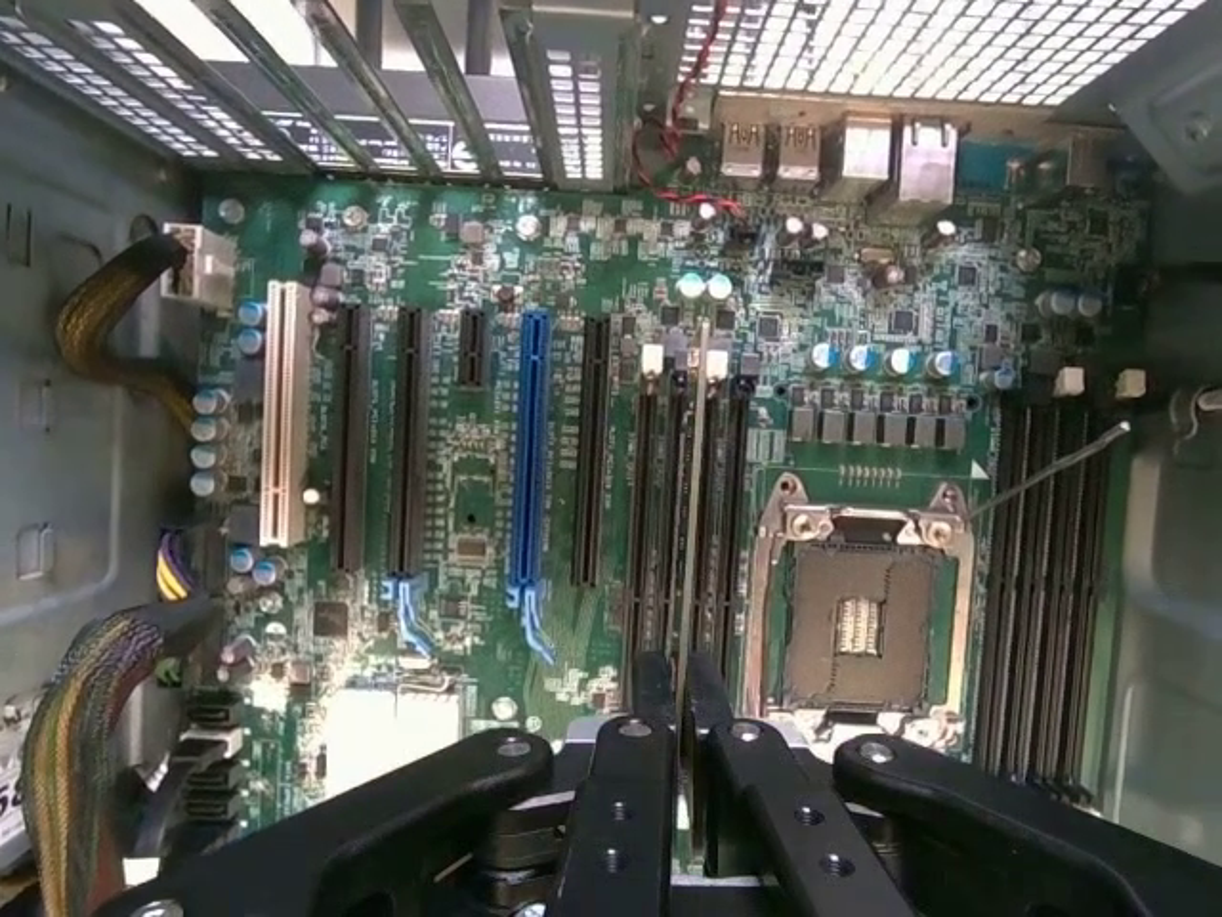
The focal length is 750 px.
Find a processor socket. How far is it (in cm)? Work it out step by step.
Position in the image: (860, 610)
Opposite edges: (748, 592), (969, 608)
Size in the image = √((969 - 748)² + (608 - 592)²) = 222 px
Physical size ≈ 7.7 cm
Depth = focal length × physical size / size in the image = 750 × 7.7 / 222 = 26.0 cm
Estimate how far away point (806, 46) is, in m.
0.18
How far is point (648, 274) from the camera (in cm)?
25.1
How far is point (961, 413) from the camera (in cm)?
25.5
